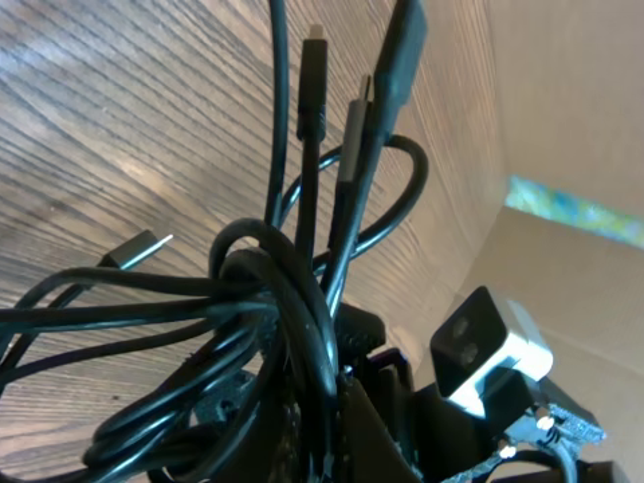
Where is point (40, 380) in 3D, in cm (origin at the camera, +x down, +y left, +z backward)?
(8.0, 16.2, -25.0)

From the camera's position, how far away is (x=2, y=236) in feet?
0.676

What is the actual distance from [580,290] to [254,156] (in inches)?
29.58

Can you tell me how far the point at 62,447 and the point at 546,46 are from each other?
2.055 feet

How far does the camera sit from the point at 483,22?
522 mm

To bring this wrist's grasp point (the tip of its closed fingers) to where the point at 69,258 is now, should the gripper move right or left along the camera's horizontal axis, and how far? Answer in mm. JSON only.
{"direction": "left", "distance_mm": 137}

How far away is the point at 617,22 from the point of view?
0.448m

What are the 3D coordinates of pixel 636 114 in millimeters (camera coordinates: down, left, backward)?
(-163, -404, -551)

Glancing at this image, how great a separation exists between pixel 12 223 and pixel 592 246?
3.018 feet

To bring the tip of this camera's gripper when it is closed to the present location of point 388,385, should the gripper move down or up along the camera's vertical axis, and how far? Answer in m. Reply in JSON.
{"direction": "down", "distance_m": 0.032}

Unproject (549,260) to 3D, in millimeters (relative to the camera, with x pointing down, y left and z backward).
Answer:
(39, -451, -857)

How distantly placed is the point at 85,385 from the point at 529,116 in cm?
67.6

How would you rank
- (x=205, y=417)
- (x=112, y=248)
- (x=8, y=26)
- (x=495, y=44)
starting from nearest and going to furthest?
(x=205, y=417) < (x=8, y=26) < (x=112, y=248) < (x=495, y=44)

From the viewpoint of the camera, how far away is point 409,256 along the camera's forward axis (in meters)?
0.619

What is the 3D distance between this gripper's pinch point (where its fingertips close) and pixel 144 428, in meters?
0.065

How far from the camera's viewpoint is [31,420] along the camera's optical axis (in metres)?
0.255

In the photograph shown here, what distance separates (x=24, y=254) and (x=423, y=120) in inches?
16.06

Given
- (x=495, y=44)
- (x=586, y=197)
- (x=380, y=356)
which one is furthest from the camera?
(x=586, y=197)

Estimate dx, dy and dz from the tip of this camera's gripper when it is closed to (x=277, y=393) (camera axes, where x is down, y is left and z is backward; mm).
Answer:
(-5, 8, 14)

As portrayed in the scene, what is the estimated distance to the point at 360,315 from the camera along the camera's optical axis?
22.0 centimetres

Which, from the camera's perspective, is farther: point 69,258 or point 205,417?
point 69,258

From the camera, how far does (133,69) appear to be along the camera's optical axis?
22.4cm

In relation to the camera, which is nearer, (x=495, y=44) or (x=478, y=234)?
(x=495, y=44)

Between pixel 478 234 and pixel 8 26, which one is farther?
pixel 478 234

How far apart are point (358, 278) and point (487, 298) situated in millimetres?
339

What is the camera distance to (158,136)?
0.249 meters

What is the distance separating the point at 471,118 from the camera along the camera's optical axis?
0.604 metres
